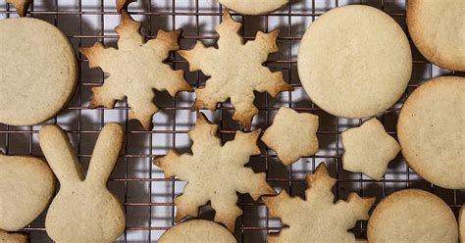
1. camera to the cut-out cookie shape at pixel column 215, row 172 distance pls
565mm
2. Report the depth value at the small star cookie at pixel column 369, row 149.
563mm
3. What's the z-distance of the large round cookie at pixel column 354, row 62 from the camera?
562mm
